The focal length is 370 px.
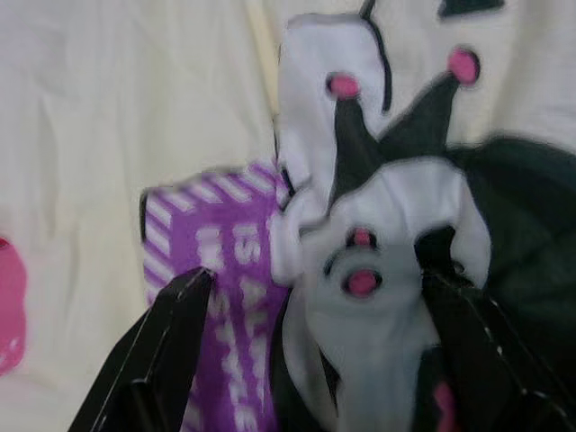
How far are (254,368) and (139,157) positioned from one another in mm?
91

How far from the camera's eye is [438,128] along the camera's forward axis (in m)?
0.100

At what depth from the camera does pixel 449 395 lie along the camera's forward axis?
0.086 metres

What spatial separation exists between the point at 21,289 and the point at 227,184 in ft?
0.377

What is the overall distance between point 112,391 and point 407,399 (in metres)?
0.065

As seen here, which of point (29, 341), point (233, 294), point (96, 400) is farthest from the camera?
point (29, 341)

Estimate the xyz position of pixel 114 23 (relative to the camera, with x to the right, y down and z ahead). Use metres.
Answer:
(-0.084, -0.092, 0.177)

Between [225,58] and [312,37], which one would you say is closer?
[312,37]

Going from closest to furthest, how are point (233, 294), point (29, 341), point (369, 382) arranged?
point (369, 382)
point (233, 294)
point (29, 341)

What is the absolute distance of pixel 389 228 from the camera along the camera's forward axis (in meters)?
0.098

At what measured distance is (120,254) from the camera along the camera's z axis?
5.84 inches

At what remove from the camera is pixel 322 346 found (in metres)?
0.093

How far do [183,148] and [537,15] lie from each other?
0.118 m

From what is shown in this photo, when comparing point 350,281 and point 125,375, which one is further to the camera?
point 350,281

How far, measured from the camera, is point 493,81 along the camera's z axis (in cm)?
10.2

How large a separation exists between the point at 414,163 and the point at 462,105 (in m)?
0.022

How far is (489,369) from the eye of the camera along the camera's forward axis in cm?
7.4

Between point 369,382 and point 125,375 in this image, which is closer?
point 125,375

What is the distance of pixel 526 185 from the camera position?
94 mm

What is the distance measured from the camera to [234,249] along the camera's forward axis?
0.120m

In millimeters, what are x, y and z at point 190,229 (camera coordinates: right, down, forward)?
(-33, 5, 123)

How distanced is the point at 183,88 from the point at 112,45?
5.4 cm

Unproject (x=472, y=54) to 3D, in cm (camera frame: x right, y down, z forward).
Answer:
(5.2, -4.5, 10.3)
